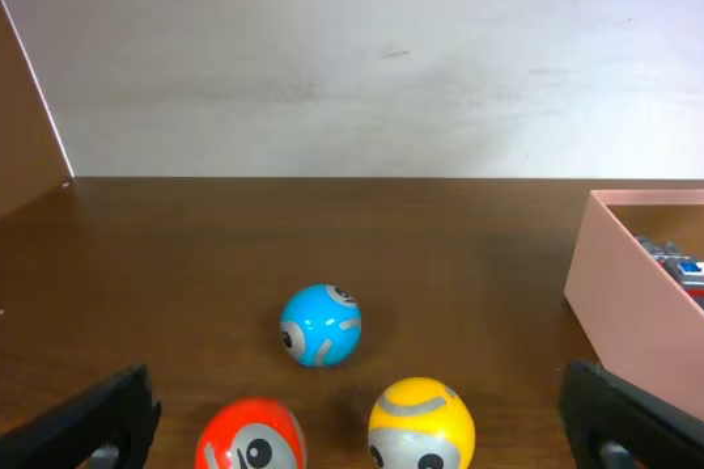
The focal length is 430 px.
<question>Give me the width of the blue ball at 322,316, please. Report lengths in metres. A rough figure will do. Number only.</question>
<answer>0.06</answer>
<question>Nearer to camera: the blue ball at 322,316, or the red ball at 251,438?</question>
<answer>red ball</answer>
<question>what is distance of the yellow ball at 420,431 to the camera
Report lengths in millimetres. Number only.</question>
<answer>213</answer>
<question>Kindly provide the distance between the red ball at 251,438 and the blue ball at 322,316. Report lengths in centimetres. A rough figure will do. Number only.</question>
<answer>10</answer>
